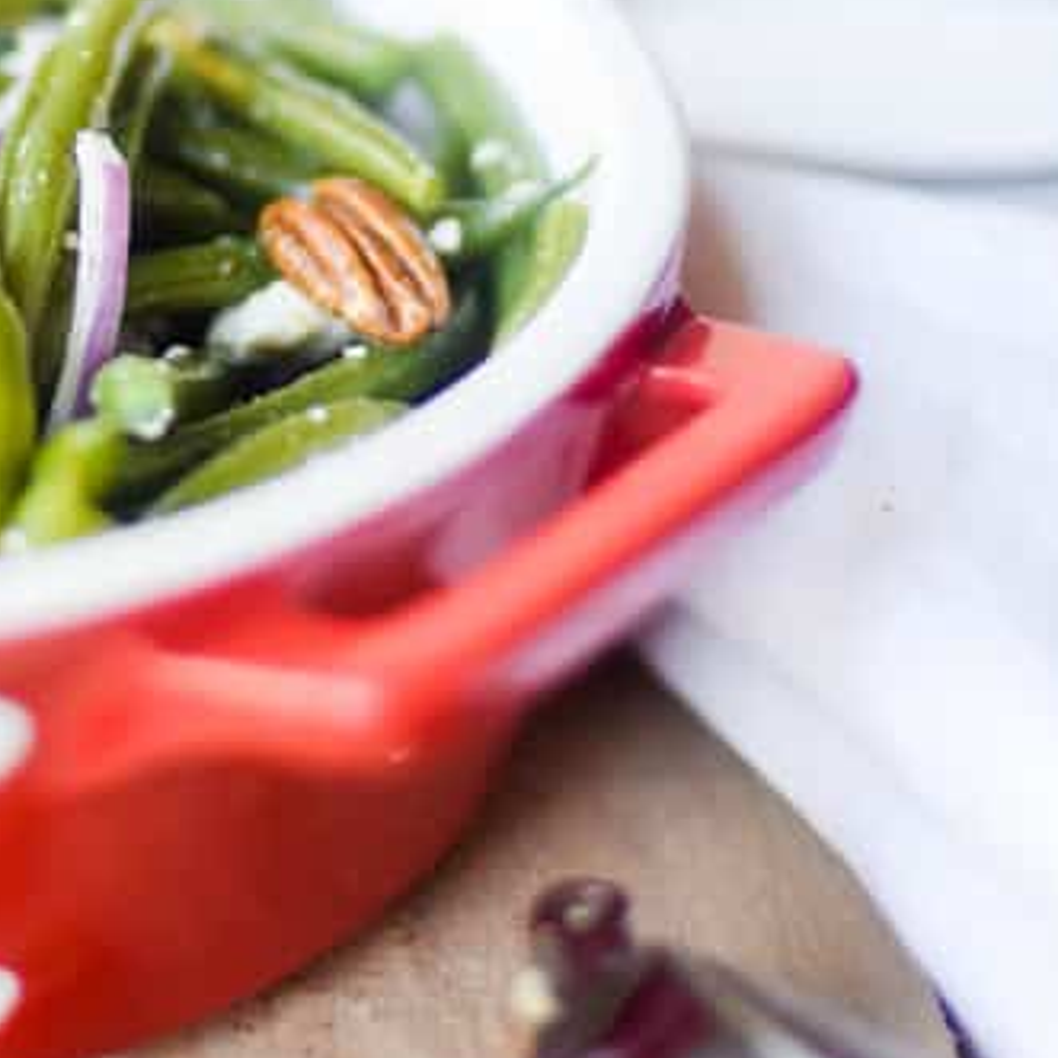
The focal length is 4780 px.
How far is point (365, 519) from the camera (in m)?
0.514
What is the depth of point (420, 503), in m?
0.520
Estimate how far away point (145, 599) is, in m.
0.502
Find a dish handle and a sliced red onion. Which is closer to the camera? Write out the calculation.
Dish handle: pixel (497, 608), depth ≈ 50.5 cm
Sliced red onion: pixel (94, 273), depth ≈ 58.9 cm
Compare the depths: 50.5 < 58.9
Answer: dish handle
